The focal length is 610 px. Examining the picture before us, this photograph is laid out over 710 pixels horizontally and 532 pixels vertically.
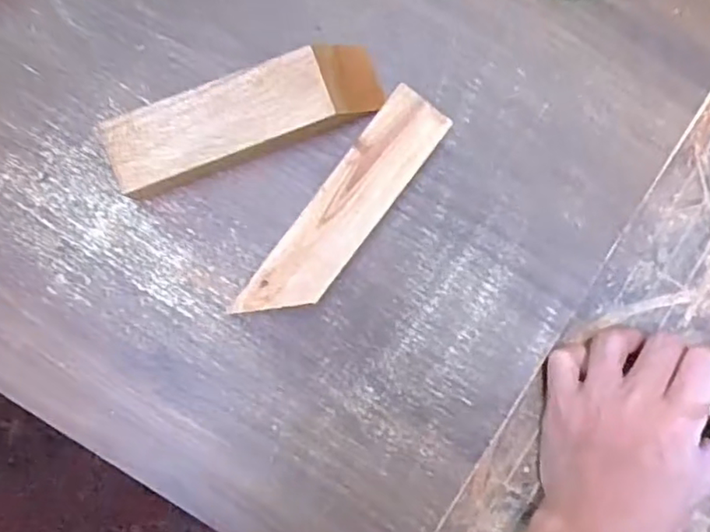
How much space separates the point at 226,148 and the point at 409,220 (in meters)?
0.118

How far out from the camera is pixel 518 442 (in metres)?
0.392

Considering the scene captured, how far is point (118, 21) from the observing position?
0.361 meters

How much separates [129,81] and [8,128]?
0.078 meters

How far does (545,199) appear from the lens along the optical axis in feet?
1.252

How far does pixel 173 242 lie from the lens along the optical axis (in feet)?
1.188

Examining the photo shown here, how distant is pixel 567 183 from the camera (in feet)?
1.256

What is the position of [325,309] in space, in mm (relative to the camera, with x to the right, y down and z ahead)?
(-18, 27, 369)

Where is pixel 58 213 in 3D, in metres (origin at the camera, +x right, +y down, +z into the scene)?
(-0.179, -0.032, 0.359)

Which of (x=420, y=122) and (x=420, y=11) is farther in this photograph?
(x=420, y=11)

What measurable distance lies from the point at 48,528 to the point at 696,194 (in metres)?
1.415

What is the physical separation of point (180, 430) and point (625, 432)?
25.8 cm

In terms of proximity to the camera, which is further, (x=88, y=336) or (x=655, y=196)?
(x=655, y=196)

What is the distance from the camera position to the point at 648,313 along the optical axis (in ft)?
1.311

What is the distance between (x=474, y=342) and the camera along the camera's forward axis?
0.375 meters

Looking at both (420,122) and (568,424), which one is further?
(568,424)

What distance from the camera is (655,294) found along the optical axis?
400 mm

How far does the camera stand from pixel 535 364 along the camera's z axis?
378 millimetres

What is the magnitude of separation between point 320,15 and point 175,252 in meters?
0.171

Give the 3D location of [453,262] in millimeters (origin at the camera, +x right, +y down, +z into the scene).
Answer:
(60, -2, 376)

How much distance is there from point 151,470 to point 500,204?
269 millimetres
